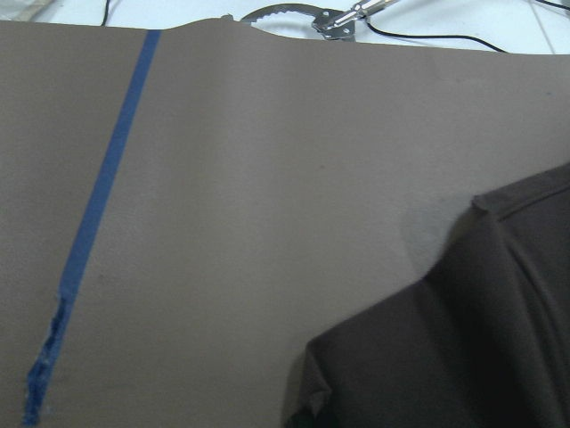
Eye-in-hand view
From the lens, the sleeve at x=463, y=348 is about 20.3 cm away.
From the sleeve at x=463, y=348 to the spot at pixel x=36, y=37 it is 33.7 cm.
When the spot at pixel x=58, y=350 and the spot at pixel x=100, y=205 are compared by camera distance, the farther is the spot at pixel x=100, y=205.
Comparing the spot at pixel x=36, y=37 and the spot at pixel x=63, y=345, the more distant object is the spot at pixel x=36, y=37.
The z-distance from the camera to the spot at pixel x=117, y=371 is 18.8 cm.
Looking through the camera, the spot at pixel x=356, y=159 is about 25.6 cm away.
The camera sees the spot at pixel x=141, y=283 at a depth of 20.9 cm.
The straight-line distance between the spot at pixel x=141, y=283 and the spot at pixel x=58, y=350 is 4.6 cm.
